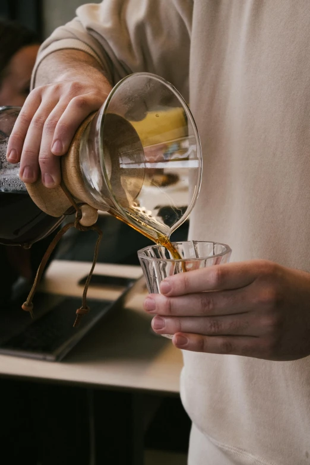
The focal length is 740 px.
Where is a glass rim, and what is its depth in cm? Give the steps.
Pixel: (189, 117)
Opposite edges: (129, 74), (175, 228)
Size in pixels = √((175 - 129)² + (228 - 74)²) = 161 px
Real size ≈ 12.6 cm
Distance from the camera = focal length × real size / size in pixels = 740 × 12.6 / 161 = 57.9 cm
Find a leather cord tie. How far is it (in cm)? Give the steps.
Pixel: (52, 247)
Opposite edges: (32, 317), (77, 204)
Size in pixels = √((77 - 32)² + (317 - 204)²) = 122 px
Real size ≈ 9.8 cm
Distance from the camera = focal length × real size / size in pixels = 740 × 9.8 / 122 = 59.4 cm
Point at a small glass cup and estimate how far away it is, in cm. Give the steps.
Pixel: (187, 263)
Opposite edges: (144, 271), (228, 246)
Size in pixels = √((228 - 144)² + (271 - 246)²) = 88 px
Real size ≈ 7.2 cm
Distance from the camera = focal length × real size / size in pixels = 740 × 7.2 / 88 = 60.5 cm
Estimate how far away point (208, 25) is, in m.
0.719
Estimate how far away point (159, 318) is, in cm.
57.9
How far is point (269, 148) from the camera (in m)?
0.692
